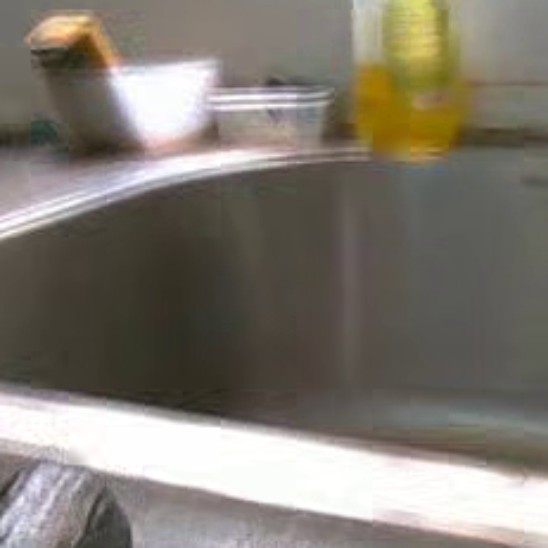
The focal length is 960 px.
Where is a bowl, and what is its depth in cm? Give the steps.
Pixel: (141, 105)
Opposite edges: (56, 113), (207, 103)
Apparent size = √((207 - 56)² + (113 - 103)²) = 151 px
Real size ≈ 10.7 cm
Depth = focal length × real size / apparent size = 960 × 10.7 / 151 = 68.0 cm
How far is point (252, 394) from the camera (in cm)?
62.6
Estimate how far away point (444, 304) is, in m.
0.635
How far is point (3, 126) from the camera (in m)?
0.766
